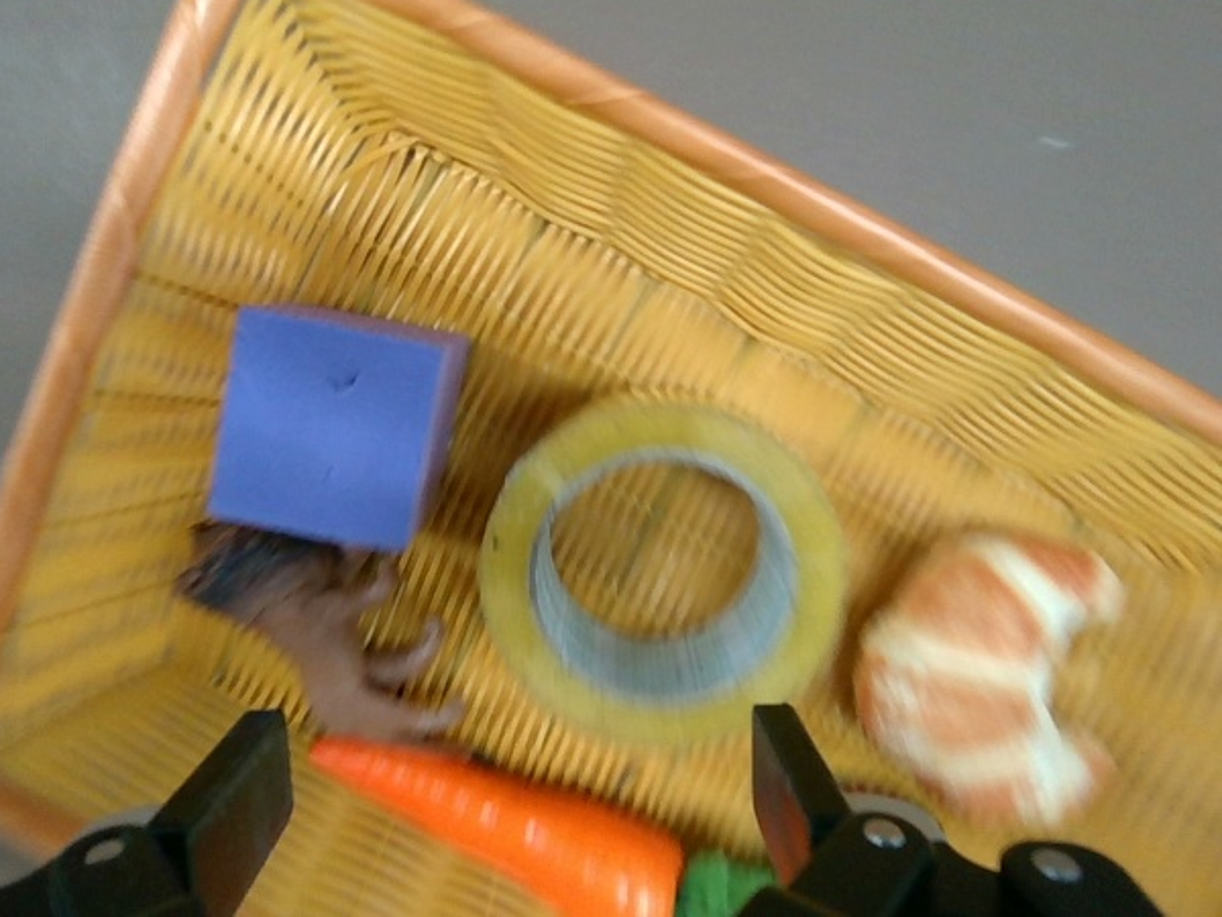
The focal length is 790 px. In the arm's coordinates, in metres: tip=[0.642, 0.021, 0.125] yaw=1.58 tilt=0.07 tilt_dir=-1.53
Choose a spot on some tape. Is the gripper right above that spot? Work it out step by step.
Tape: at (524, 549)
Spot straight below the gripper: (566, 553)
Offset right in the image ≈ -0.009 m
Offset up in the image ≈ 0.014 m
Image right, in the arm's axes = (cos(yaw), sin(yaw)) = (cos(1.58), sin(1.58)) = (-0.009, 1.000)
Image up, in the arm's axes = (-sin(yaw), cos(yaw)) = (-1.000, -0.009)
Move = offset right × image right + offset up × image up = -0.009 × (-0.009, 1.000) + 0.014 × (-1.000, -0.009) = (-0.014, -0.009) m
New position = tip + move = (0.642, 0.021) + (-0.014, -0.009) = (0.628, 0.012) m
Length of the move = √((-0.014)² + (-0.009)²) = 0.017 m
Lined up (within 0.02 m)? 0.017 < 0.02, so yes
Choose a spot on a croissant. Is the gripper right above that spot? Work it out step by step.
Croissant: at (976, 671)
Spot straight below the gripper: (566, 553)
Offset right in the image ≈ 0.131 m
Offset up in the image ≈ -0.027 m
Image right, in the arm's axes = (cos(yaw), sin(yaw)) = (cos(1.58), sin(1.58)) = (-0.009, 1.000)
Image up, in the arm's axes = (-sin(yaw), cos(yaw)) = (-1.000, -0.009)
Move = offset right × image right + offset up × image up = 0.131 × (-0.009, 1.000) + (-0.027) × (-1.000, -0.009) = (0.026, 0.131) m
New position = tip + move = (0.642, 0.021) + (0.026, 0.131) = (0.668, 0.152) m
Length of the move = √(0.026² + 0.131²) = 0.134 m
Lined up (within 0.02 m)? 0.134 ≥ 0.02, so no
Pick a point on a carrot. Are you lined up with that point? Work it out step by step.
Carrot: at (512, 826)
Spot straight below the gripper: (566, 553)
Offset right in the image ≈ -0.020 m
Offset up in the image ≈ -0.094 m
Image right, in the arm's axes = (cos(yaw), sin(yaw)) = (cos(1.58), sin(1.58)) = (-0.009, 1.000)
Image up, in the arm's axes = (-sin(yaw), cos(yaw)) = (-1.000, -0.009)
Move = offset right × image right + offset up × image up = -0.020 × (-0.009, 1.000) + (-0.094) × (-1.000, -0.009) = (0.094, -0.019) m
New position = tip + move = (0.642, 0.021) + (0.094, -0.019) = (0.736, 0.002) m
Length of the move = √(0.094² + (-0.019)²) = 0.096 m
Lined up (within 0.02 m)? 0.096 ≥ 0.02, so no
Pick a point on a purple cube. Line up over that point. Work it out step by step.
Purple cube: at (335, 428)
Spot straight below the gripper: (566, 553)
Offset right in the image ≈ -0.061 m
Offset up in the image ≈ 0.054 m
Image right, in the arm's axes = (cos(yaw), sin(yaw)) = (cos(1.58), sin(1.58)) = (-0.009, 1.000)
Image up, in the arm's axes = (-sin(yaw), cos(yaw)) = (-1.000, -0.009)
Move = offset right × image right + offset up × image up = -0.061 × (-0.009, 1.000) + 0.054 × (-1.000, -0.009) = (-0.053, -0.061) m
New position = tip + move = (0.642, 0.021) + (-0.053, -0.061) = (0.589, -0.040) m
Length of the move = √((-0.053)² + (-0.061)²) = 0.081 m
Lined up already (within 0.02 m)? 0.081 ≥ 0.02, so no
